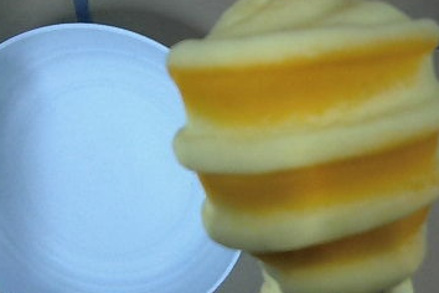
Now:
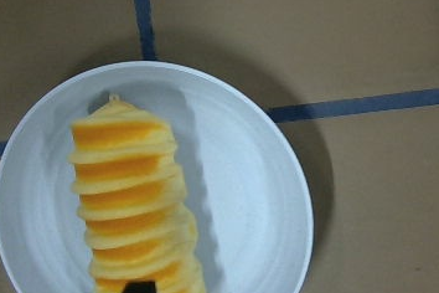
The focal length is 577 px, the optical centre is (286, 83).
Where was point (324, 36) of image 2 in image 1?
out of view
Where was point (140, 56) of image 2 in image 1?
[74, 18]
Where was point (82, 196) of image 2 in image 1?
moved
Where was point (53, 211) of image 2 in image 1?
out of view
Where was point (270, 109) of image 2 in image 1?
hidden
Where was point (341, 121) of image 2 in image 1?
hidden
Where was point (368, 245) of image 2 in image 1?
hidden
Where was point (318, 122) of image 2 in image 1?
hidden
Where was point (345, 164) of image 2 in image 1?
hidden
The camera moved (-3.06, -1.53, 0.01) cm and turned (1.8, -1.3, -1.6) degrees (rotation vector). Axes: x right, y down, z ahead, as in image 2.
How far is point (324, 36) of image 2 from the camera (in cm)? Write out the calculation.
Match in image 1: out of view, so can't triangulate
Estimated depth ≈ 35.2 cm
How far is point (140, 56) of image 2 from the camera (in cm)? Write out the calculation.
Match in image 1: (74, 18)
Lens distortion: small
With the camera's turn undone = (74, 18) rotated by (-1.8, 1.3, 1.6) degrees = (91, 31)
Disparity in x = 91 − 140 = -49 px
Pixels from centre = 91 − 286 = -195 px
Depth = (focal length × move right − pixels from centre × move ahead) / disparity = (577 × (-3.06) − (-195) × 0.01) / (-49) = (-1765.62 − (-1.95)) / (-49) = -1763.67 / (-49) = 36.0 cm
